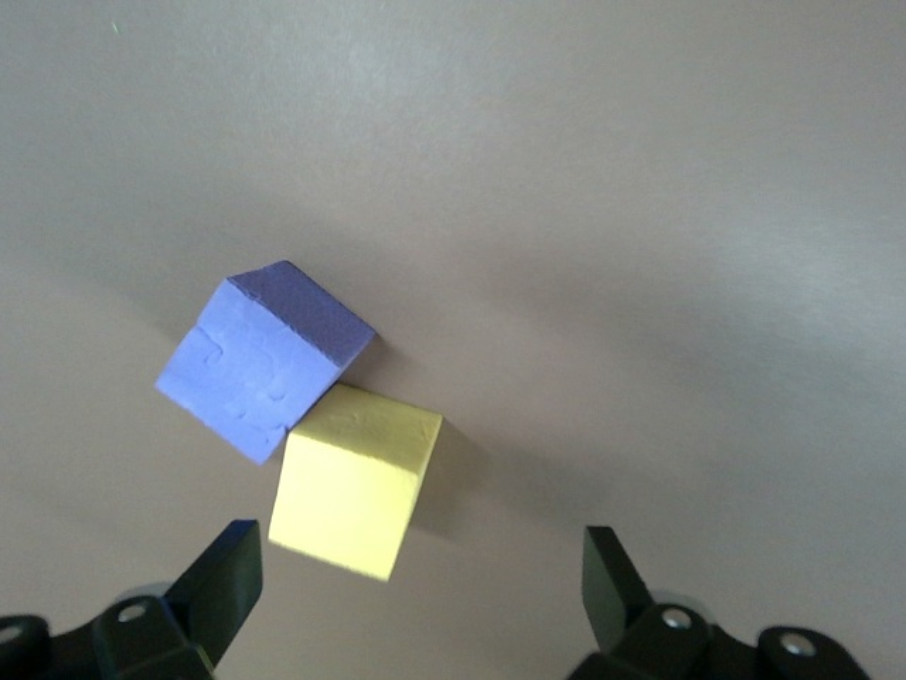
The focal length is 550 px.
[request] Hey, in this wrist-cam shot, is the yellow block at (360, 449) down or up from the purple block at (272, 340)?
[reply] down
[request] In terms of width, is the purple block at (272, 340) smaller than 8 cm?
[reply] Yes.
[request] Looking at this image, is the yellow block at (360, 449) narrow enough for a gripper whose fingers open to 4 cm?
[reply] No.
